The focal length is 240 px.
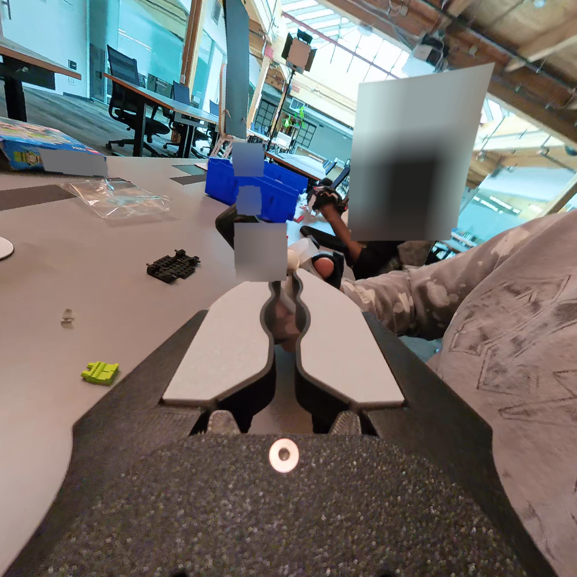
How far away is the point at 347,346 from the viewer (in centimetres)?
8.0

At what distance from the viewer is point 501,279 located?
10.63 inches

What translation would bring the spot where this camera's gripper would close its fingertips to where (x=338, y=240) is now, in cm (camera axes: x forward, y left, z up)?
(74.4, -18.5, 16.8)

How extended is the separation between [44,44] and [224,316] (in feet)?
21.477

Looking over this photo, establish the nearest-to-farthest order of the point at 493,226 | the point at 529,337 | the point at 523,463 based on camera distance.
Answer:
the point at 523,463 → the point at 529,337 → the point at 493,226

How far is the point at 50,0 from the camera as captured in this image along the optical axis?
365.9 cm

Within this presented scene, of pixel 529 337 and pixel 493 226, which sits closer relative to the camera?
pixel 529 337

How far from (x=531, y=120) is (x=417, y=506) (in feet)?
21.276

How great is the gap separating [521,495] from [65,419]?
31.2 centimetres

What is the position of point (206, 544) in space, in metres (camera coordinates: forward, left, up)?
(0.038, 0.013, -0.041)

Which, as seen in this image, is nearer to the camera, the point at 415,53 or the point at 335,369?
the point at 335,369

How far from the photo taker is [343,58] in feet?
16.206

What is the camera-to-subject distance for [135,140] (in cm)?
277.4

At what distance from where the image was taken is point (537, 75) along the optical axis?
3815 mm

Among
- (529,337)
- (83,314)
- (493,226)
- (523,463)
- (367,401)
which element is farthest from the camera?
(493,226)

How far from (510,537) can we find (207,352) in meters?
0.076

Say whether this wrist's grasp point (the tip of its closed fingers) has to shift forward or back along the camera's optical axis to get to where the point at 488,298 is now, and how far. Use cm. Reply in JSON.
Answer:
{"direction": "forward", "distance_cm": 12.5}

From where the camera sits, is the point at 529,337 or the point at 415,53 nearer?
the point at 529,337

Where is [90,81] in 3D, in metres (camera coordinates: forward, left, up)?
(4.700, 3.854, 4.023)

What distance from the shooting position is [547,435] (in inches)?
6.46

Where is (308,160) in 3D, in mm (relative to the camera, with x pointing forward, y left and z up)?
(4174, -350, 2210)

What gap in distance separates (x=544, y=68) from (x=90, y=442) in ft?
21.046

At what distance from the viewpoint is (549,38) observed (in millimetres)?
3139

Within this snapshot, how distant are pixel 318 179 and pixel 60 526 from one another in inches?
119.04

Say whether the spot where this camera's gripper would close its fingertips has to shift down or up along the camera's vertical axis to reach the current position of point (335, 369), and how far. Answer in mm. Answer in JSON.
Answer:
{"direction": "down", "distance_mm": 33}

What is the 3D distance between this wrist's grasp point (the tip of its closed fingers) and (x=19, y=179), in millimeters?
528

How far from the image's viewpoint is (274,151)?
321.0 cm
